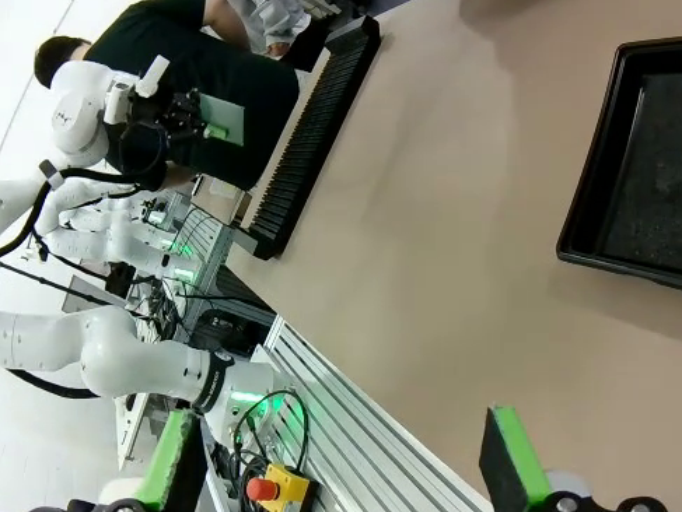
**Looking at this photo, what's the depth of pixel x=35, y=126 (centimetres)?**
421.3 cm

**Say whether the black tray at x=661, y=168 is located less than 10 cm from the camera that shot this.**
nope

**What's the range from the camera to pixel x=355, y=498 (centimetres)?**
68.1 cm

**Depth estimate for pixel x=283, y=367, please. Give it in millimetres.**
1025 mm

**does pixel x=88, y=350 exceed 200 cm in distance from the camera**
nope

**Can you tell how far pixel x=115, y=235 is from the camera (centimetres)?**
194.6 cm

